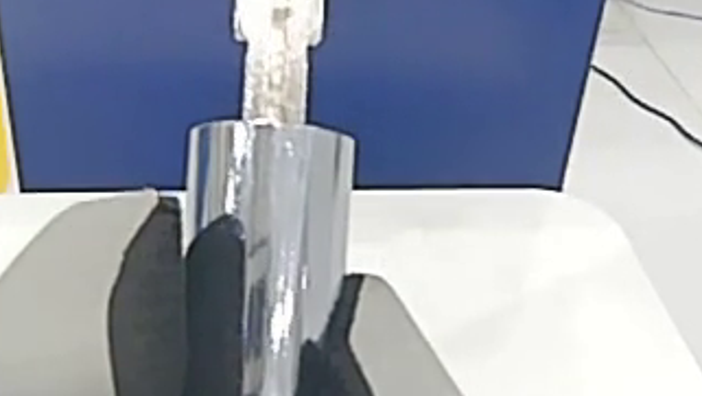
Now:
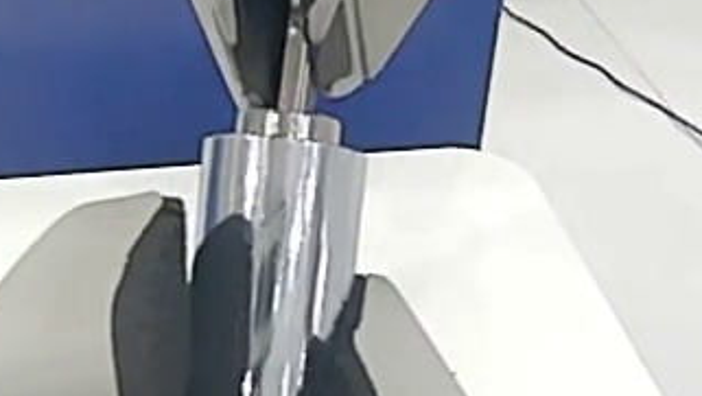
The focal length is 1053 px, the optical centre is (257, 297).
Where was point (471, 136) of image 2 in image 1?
[553, 179]
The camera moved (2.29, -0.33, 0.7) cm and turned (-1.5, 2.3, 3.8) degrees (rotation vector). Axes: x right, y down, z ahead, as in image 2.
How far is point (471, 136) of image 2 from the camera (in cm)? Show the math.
Same point in image 1: (553, 179)
Lens distortion: small
Without the rotation = (553, 179) rotated by (1.5, -2.3, -3.8) degrees = (500, 135)
Parallax in x = 500 − 471 = 29 px
Pixels from centre = 500 − 257 = 243 px
Depth = (focal length × move right − pixels from centre × move ahead) / parallax = (1053 × 2.29 − 243 × 0.7) / 29 = (2411.37 − 170.1) / 29 = 2241.27 / 29 = 77.3 cm
